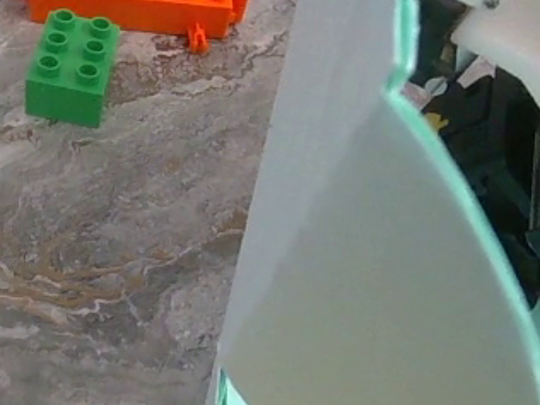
Question: Move the green brick at (76, 53), not the camera: which way, horizontally, gets it centred in the image?
Answer: right

Question: Does the green brick at (76, 53) have a width smaller than 0.56 in? (yes/no)
Answer: no

